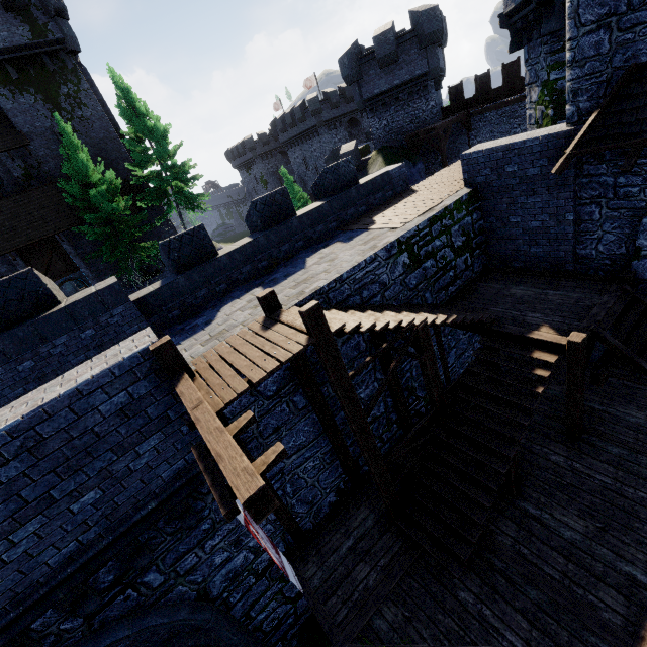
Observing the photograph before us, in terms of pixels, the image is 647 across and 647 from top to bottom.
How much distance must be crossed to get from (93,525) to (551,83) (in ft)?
58.7

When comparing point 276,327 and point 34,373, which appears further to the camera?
point 34,373

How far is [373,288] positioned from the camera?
27.7ft

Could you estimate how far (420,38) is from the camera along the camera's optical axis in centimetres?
2111

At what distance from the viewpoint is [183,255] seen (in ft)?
30.0

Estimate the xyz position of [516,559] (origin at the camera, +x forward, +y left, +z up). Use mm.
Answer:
(6910, -4114, -5042)

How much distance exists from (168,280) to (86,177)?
18800mm

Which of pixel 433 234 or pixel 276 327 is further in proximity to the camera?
pixel 433 234

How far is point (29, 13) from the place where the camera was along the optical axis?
22.1 metres

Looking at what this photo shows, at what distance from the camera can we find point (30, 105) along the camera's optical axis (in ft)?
76.8

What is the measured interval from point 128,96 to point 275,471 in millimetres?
26590

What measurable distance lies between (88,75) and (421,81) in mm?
25753

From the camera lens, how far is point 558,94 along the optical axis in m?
11.4

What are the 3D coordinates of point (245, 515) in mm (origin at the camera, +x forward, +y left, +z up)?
(4059, 983, -2403)

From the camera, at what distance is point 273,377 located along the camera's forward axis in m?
7.25

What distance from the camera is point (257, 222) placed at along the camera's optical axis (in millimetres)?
10430

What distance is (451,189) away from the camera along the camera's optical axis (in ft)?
35.2

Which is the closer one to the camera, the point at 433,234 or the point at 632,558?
the point at 632,558

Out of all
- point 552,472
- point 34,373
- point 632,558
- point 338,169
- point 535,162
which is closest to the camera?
point 632,558

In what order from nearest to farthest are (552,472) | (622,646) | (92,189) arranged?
1. (622,646)
2. (552,472)
3. (92,189)

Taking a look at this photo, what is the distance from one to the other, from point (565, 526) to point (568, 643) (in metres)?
2.09

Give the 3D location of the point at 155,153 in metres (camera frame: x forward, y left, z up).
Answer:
(22.66, 11.79, 11.93)

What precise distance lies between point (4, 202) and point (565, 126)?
105 ft
